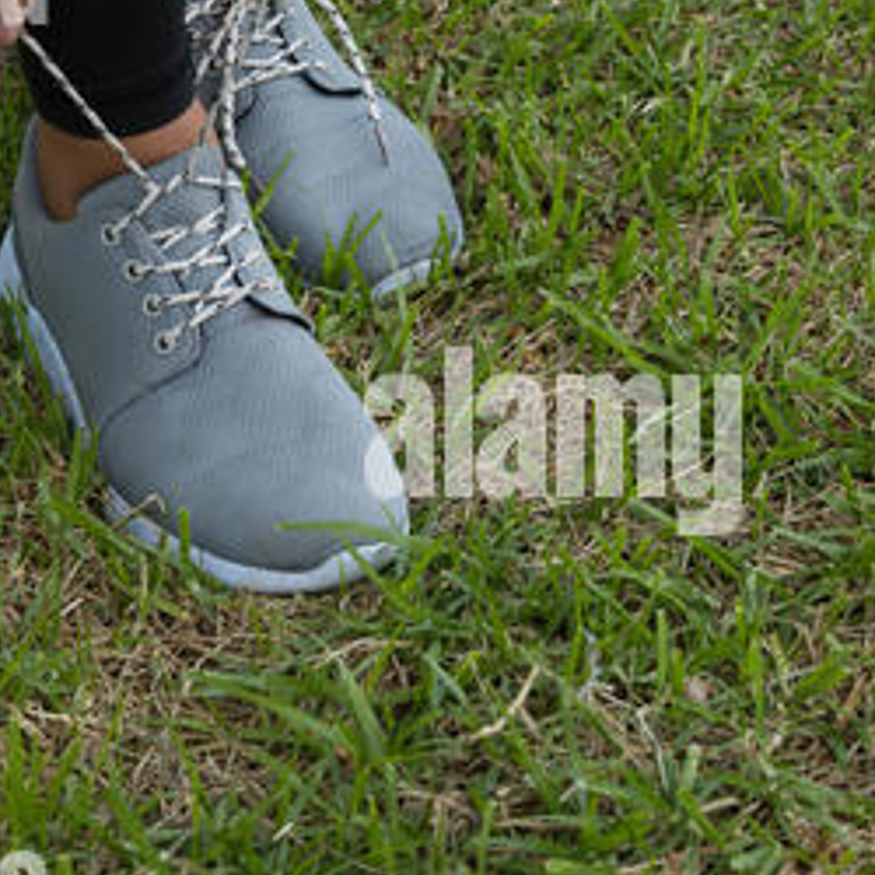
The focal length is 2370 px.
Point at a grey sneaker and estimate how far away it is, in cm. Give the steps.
Pixel: (201, 379)
Edge pixels: (29, 131), (344, 579)
Apparent span = sqrt((344 - 29)^2 + (579 - 131)^2) = 548 px
Actual span ≈ 23.2 cm
Distance from the camera = focal length * actual span / apparent span = 2370 * 23.2 / 548 = 100.3 cm
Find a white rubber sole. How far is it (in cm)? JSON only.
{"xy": [127, 512], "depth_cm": 99.8}
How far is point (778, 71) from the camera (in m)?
1.21
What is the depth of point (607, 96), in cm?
118.2
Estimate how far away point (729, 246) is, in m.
1.13
